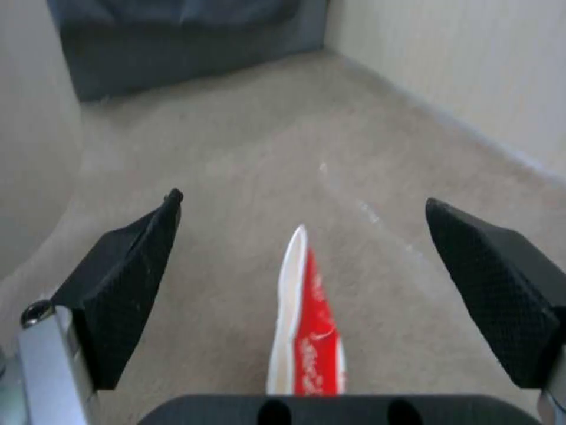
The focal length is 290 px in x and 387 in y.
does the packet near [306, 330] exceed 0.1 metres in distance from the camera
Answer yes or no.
yes
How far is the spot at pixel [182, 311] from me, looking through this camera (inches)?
12.1 inches
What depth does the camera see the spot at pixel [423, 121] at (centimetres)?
64.5 centimetres
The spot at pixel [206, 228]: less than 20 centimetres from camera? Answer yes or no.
no
